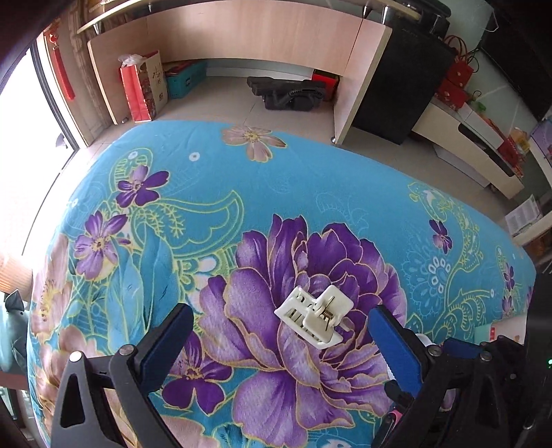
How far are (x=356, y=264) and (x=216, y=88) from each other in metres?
1.35

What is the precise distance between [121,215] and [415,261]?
1.039 ft

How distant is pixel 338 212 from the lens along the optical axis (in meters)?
0.21

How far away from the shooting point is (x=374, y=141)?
0.96 meters

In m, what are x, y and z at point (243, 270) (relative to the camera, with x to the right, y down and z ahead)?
(-0.031, 0.023, 0.173)

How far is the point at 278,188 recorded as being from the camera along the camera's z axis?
211 millimetres

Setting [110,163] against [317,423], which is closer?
[317,423]

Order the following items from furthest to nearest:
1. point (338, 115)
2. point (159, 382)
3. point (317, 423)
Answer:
point (338, 115), point (317, 423), point (159, 382)

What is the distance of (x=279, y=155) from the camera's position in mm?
229

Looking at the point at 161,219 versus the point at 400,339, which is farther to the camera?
the point at 161,219

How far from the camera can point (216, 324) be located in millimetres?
151

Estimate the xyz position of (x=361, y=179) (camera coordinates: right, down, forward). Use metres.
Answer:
(0.098, -0.076, 0.232)

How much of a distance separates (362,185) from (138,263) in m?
0.25

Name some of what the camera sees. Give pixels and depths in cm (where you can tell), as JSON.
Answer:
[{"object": "red gift bag", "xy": [143, 86], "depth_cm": 64.6}, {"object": "black cabinet", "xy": [403, 86], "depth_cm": 67.7}, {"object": "wooden desk", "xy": [241, 31]}, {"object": "floor", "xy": [230, 103], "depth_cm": 93.9}, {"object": "floral cloth", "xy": [276, 192], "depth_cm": 20.8}]

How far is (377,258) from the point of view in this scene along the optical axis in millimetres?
195

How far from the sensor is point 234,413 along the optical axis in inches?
4.94

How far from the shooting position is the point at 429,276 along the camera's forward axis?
7.62 inches

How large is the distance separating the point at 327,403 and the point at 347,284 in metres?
0.11
